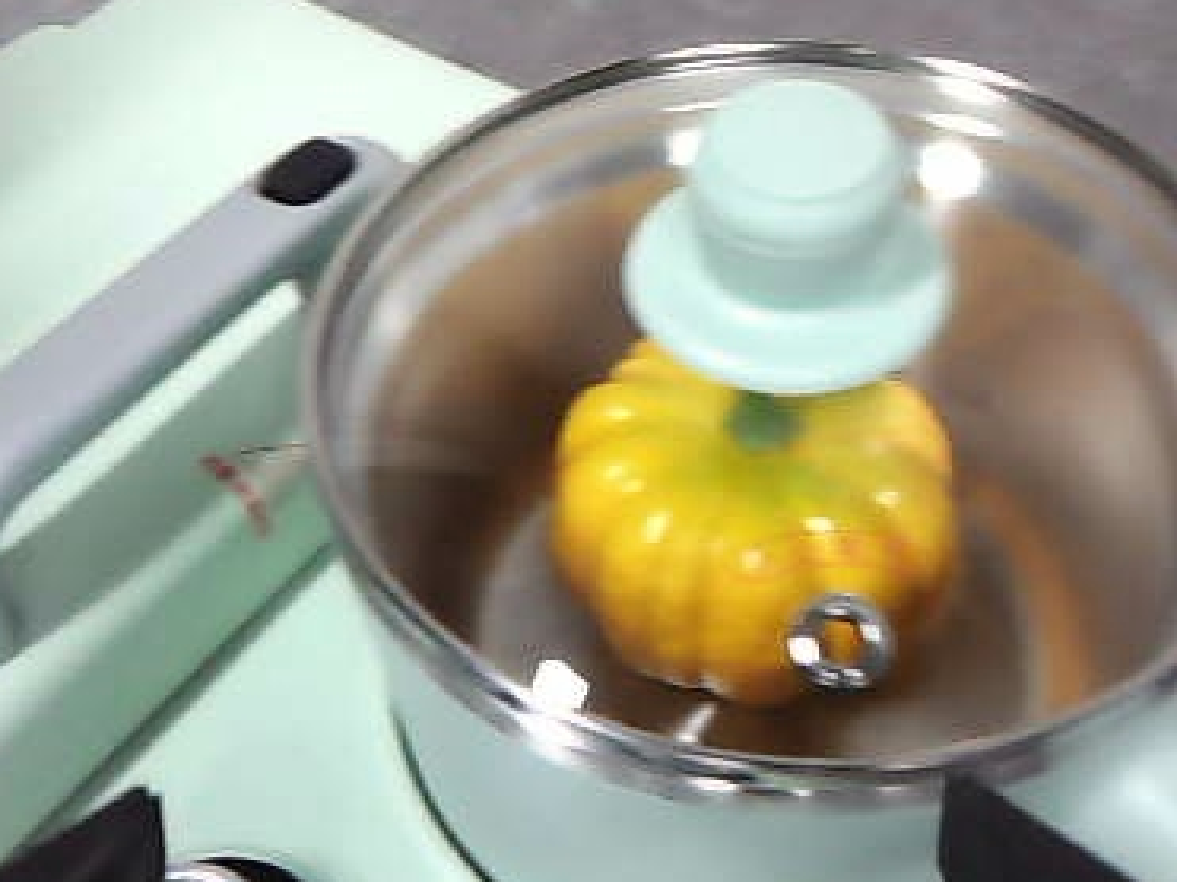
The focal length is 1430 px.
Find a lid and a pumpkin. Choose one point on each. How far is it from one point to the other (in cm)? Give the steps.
Lid: pixel (854, 452), depth ≈ 27.0 cm
Pumpkin: pixel (721, 506), depth ≈ 26.5 cm
Offset in the image plane ≈ 2.8 cm
Depth offset = 27.0 − 26.5 = 0.5 cm
Total distance = √(offset in the image plane² + depth offset²) = √(2.8² + 0.5²) = 2.8 cm
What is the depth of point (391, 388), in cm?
26.3
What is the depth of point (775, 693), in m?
0.27
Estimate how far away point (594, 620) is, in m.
0.29
